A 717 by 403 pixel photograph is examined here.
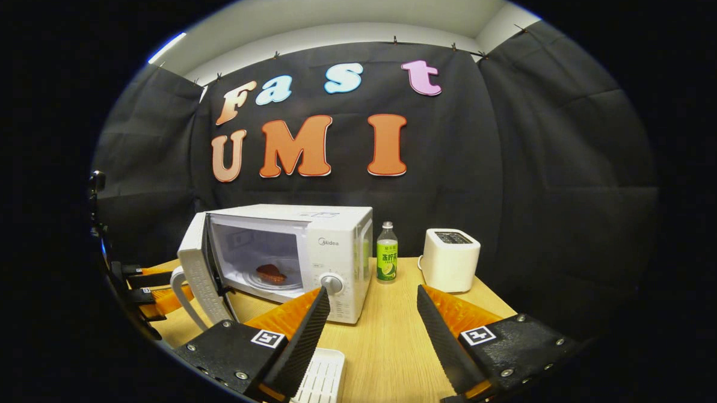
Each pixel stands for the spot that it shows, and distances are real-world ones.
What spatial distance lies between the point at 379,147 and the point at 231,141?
0.801 metres

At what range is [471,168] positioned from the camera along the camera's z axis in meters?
0.699

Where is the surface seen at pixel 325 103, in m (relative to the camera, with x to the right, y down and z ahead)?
(-0.158, -0.514, 0.770)

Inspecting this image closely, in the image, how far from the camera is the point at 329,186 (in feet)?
2.604

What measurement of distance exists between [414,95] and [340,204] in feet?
2.146

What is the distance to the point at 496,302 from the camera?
12.38 inches

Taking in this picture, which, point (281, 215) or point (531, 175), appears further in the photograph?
point (531, 175)

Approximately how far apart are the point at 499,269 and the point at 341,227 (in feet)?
2.587

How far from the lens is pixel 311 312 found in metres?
0.104

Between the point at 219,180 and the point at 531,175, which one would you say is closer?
the point at 531,175

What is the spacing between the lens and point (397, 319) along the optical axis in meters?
0.342

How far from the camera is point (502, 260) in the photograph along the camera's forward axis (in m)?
0.628

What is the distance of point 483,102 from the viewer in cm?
66.2

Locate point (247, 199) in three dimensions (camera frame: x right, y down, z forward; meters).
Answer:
(-0.556, -0.013, 0.844)

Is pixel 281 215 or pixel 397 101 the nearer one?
pixel 281 215

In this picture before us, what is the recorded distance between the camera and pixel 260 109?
2.633 ft

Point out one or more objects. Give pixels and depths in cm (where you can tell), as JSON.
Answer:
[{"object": "green-labelled bottle", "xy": [387, 260], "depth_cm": 52.4}, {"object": "small white toaster", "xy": [450, 258], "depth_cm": 40.3}, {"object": "white ribbed plastic tray", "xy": [320, 379]}, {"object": "light wooden table", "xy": [393, 355]}, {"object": "white microwave oven", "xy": [290, 256], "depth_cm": 63.5}]

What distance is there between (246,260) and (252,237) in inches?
4.07
